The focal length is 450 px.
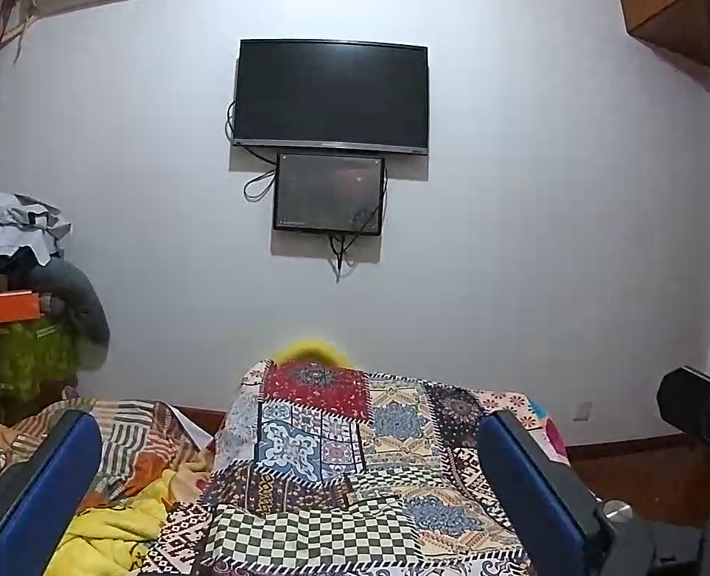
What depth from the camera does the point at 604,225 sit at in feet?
5.781

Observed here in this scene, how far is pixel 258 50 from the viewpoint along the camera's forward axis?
154.7cm

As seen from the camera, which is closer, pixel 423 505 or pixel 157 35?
pixel 423 505

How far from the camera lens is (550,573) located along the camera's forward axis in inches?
3.14

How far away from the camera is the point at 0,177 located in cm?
157.3

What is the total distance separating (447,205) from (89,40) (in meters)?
1.720

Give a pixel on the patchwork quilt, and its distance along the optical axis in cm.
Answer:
[363, 475], 77.6 cm

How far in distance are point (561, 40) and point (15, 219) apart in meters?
2.393

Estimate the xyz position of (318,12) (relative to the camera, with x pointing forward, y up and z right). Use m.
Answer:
(1.595, 1.121, -0.115)

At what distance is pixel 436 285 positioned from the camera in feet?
5.751

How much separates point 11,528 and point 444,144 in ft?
5.862

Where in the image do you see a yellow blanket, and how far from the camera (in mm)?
(97, 556), 442 mm

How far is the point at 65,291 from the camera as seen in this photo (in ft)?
4.736

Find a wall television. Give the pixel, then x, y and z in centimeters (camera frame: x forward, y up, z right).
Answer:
[331, 96], at (158.0, 71.3, -7.2)

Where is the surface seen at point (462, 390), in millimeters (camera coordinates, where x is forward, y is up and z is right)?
(1124, -261, 281)

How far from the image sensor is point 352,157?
160.7cm

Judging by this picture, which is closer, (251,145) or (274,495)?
(274,495)

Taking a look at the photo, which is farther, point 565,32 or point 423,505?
point 565,32

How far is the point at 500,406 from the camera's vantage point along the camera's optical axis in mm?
1041

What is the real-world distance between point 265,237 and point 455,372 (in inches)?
36.63

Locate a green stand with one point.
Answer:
[16, 350]
